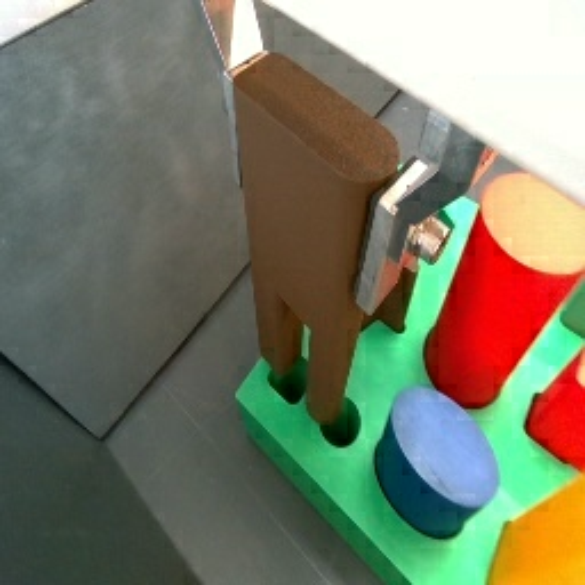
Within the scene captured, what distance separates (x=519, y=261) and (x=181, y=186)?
0.26 metres

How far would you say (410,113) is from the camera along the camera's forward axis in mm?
464

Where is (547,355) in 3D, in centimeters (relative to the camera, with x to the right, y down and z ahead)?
(17.7, 3.1, 24.0)

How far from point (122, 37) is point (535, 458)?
373 millimetres

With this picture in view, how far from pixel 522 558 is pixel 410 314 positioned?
5.14 inches

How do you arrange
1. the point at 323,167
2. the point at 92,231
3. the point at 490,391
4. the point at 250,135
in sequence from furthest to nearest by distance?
1. the point at 92,231
2. the point at 490,391
3. the point at 250,135
4. the point at 323,167

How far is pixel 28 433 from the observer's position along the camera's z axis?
0.691ft

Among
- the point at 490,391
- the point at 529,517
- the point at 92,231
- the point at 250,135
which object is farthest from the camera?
the point at 92,231

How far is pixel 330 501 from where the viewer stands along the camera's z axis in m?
0.21

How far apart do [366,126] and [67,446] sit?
23.8 centimetres

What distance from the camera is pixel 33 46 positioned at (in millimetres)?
257

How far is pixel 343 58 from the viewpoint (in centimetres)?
42.4

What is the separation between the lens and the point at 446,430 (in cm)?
17.0

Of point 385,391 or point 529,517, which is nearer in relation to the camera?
point 529,517

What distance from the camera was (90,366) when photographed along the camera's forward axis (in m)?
0.28

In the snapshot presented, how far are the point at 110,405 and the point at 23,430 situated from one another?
0.248 ft

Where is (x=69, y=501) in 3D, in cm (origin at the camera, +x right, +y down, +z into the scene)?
(-11.9, 8.5, 19.4)

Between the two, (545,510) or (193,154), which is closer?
(545,510)

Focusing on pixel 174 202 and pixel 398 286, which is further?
pixel 174 202

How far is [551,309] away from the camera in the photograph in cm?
16.4

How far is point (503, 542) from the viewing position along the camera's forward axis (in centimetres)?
18.4

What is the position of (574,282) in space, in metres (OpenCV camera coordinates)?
(0.124, -0.004, 0.152)

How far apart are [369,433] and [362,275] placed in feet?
0.38
